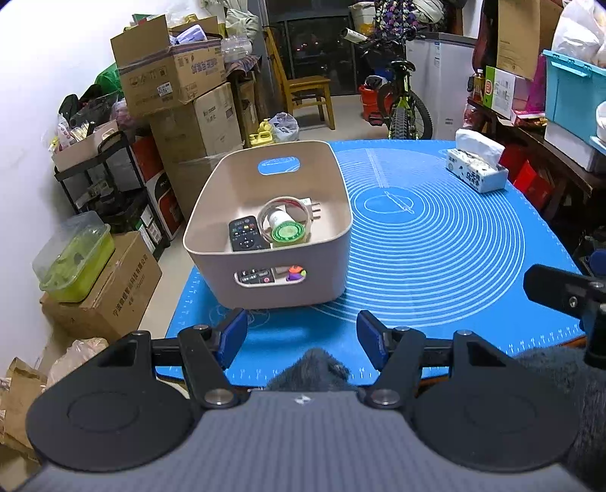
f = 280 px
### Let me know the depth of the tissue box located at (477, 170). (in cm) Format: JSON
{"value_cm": 50.0}

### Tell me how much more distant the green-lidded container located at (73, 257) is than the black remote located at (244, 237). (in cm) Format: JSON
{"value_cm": 31.3}

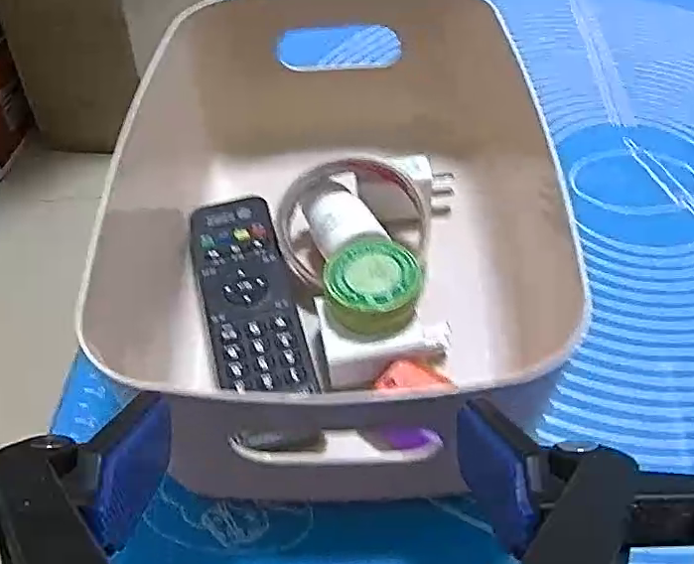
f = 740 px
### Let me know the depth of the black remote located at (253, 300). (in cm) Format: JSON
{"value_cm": 40.0}

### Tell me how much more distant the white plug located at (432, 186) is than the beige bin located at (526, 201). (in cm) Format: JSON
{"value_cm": 6.9}

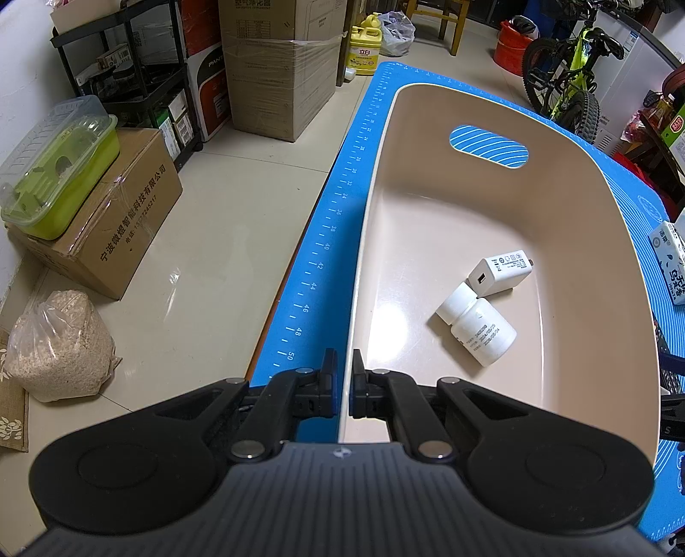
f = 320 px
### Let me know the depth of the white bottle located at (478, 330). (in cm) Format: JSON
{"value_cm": 21.3}

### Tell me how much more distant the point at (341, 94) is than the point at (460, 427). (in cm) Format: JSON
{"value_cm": 108.1}

